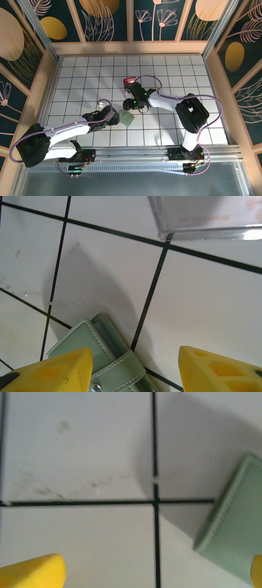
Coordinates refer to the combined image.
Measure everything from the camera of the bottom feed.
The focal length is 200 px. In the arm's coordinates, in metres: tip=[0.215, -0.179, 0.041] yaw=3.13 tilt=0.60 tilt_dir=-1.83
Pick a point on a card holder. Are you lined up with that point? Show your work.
Card holder: pixel (258, 521)
Where the gripper would land if it went straight down: (148, 550)
Error right in the picture ≈ 0.068 m
Error up in the picture ≈ 0.020 m
Picture right, in the arm's axes = (cos(yaw), sin(yaw)) = (cos(3.13), sin(3.13)) = (-1.000, 0.012)
Picture up, in the arm's axes = (-sin(yaw), cos(yaw)) = (-0.012, -1.000)
Move = error right × picture right + error up × picture up = 0.068 × (-1.000, 0.012) + 0.020 × (-0.012, -1.000) = (-0.068, -0.019) m
Target = tip + move = (0.215, -0.179) + (-0.068, -0.019) = (0.147, -0.198) m
Length of the move = √((-0.068)² + (-0.019)²) = 0.071 m
Lined up (within 0.02 m)? 0.071 ≥ 0.02, so no
